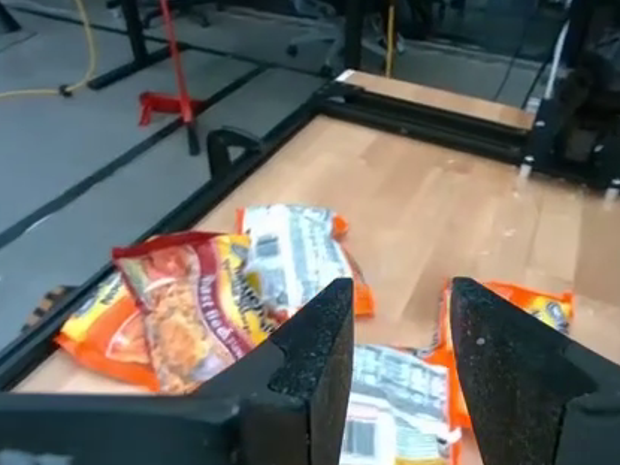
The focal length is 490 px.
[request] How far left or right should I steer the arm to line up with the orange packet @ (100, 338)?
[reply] left: 20.6 cm
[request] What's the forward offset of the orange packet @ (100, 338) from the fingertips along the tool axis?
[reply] 21.5 cm
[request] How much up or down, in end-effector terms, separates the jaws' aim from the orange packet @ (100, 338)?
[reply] down: 16.2 cm
